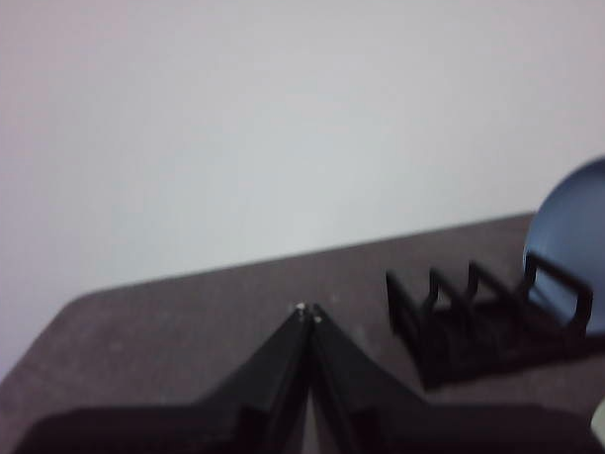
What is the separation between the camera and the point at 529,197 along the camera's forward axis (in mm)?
859

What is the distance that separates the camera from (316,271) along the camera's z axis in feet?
2.463

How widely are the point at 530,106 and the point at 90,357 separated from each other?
0.812 m

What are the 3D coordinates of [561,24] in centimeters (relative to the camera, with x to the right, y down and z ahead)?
(43.9, -34.5, 76.1)

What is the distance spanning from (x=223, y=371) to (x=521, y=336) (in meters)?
0.334

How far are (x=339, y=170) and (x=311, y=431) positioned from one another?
484 millimetres

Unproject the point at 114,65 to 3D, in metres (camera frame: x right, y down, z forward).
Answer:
(-0.296, -0.254, 0.716)

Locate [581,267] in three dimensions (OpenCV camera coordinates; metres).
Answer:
(0.315, 0.046, 0.505)

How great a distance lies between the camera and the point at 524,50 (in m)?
0.768

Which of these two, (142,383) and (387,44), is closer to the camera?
(142,383)

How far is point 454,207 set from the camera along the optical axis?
84.8cm

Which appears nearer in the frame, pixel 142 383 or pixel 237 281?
pixel 142 383

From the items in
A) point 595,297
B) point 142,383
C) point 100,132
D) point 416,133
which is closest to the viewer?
point 595,297

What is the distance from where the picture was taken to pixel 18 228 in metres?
0.769

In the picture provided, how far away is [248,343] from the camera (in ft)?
1.883

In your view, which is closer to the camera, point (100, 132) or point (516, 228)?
point (100, 132)

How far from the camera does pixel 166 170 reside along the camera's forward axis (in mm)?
767

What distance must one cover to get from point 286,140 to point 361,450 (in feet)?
2.401

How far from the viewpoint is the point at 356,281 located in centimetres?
69.2

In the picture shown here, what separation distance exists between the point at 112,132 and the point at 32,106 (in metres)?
0.124

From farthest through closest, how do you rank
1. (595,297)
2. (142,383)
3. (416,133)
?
(416,133)
(142,383)
(595,297)

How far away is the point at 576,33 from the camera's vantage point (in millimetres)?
767

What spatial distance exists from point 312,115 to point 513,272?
15.86 inches
